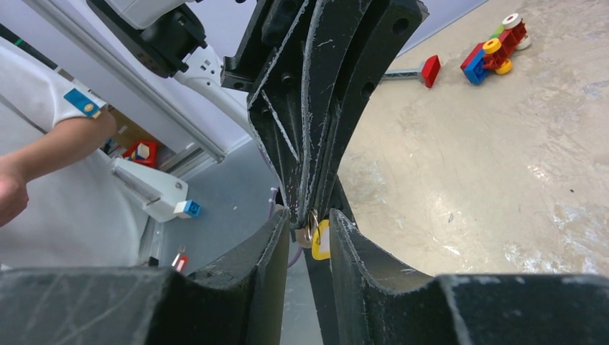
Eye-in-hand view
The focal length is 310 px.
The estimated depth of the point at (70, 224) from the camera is 27 in.
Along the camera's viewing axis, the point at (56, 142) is 23 in out.
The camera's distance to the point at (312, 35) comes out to 5 in.
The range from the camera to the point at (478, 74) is 22 in.
